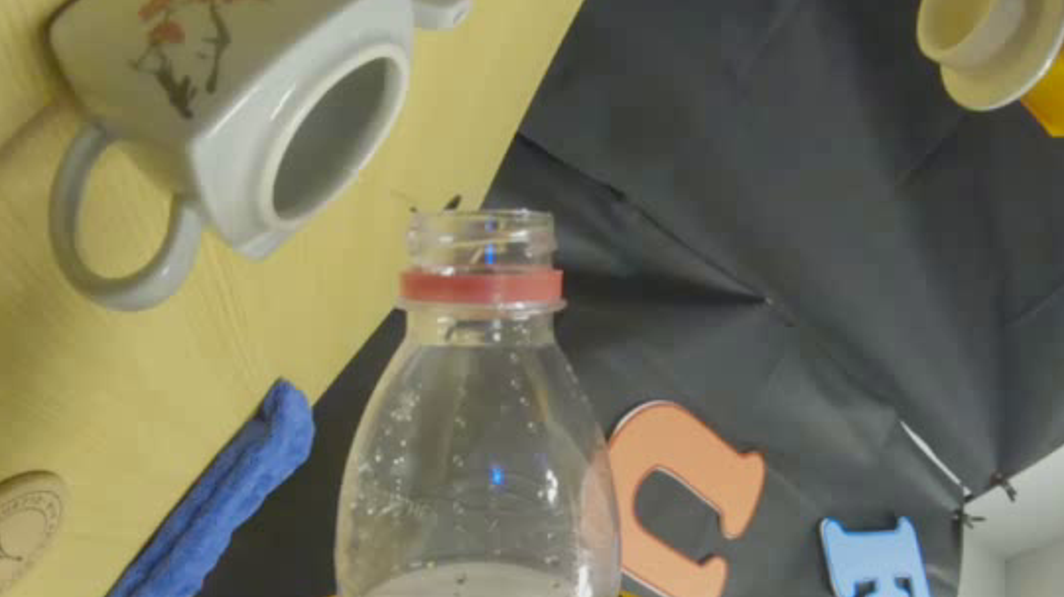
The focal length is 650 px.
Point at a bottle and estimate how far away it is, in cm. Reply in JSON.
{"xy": [479, 564], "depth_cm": 10.6}
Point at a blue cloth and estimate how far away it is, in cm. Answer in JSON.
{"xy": [199, 530], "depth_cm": 43.8}
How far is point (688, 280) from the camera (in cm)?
82.1
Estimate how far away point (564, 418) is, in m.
0.113
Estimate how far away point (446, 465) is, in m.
0.107
